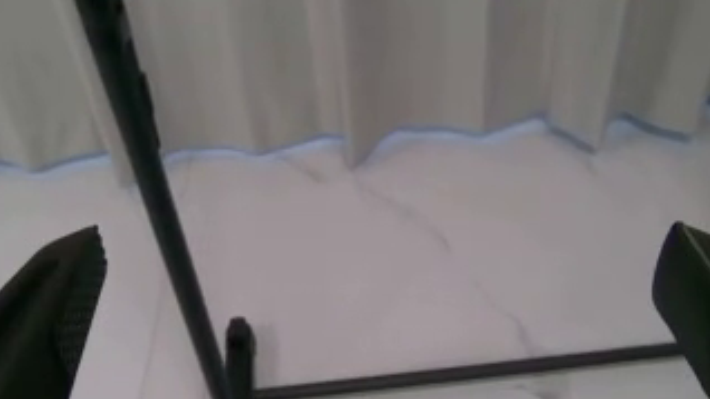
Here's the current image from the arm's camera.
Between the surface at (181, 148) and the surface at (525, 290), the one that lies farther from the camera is the surface at (181, 148).
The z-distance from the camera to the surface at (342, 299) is 106.1 centimeters.
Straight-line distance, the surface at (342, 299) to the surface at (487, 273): 22.4 centimeters.
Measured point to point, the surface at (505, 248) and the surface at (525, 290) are 9.3 centimeters apart.
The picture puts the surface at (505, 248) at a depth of 113.2 centimeters.
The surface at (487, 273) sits 109.3 centimeters from the camera.
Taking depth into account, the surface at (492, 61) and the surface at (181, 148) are 58.7 centimeters apart.
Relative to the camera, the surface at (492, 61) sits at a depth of 127.7 centimeters.
